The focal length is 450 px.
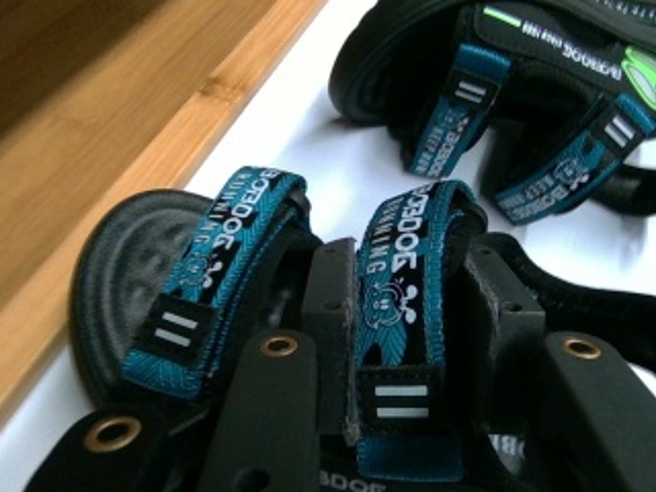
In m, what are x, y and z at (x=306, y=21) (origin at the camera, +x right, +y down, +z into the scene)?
(-0.012, -0.130, 0.258)

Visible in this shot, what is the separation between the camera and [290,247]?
10.5cm

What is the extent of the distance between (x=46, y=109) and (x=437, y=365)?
0.207 meters

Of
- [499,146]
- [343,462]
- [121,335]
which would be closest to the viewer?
[343,462]

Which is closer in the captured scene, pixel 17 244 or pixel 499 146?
pixel 17 244

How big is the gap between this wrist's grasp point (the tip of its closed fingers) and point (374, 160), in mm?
113

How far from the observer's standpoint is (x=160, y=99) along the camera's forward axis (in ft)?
0.702

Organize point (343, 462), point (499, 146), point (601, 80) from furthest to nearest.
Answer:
point (499, 146) > point (601, 80) > point (343, 462)

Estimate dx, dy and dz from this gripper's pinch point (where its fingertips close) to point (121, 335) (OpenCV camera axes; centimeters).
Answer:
(-7.6, 1.7, 1.7)

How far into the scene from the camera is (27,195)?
18.1 cm

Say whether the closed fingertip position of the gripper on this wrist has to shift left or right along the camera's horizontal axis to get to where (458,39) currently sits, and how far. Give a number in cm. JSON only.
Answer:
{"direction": "right", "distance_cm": 3.0}

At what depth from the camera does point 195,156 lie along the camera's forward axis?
0.195m

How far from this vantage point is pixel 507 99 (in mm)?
213

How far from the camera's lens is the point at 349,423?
0.078m

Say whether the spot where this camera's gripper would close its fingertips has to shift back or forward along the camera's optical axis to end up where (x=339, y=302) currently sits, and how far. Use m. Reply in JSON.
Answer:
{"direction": "back", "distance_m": 0.031}

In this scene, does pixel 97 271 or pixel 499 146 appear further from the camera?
pixel 499 146

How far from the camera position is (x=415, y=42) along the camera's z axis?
6.81 inches

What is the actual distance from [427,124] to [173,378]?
5.62 inches

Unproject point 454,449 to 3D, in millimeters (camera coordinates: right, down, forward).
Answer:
(22, 36, 76)

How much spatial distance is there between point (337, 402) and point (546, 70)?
0.146 meters

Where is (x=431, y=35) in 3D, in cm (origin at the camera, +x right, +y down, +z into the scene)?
(4.1, -8.3, 17.2)

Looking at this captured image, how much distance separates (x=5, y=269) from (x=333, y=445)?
144 millimetres

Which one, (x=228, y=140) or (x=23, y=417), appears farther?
(x=228, y=140)

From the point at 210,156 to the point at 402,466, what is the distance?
0.164 meters

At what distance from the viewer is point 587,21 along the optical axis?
0.161m

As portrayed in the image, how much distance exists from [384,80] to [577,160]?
0.281 feet

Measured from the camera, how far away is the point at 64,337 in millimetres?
156
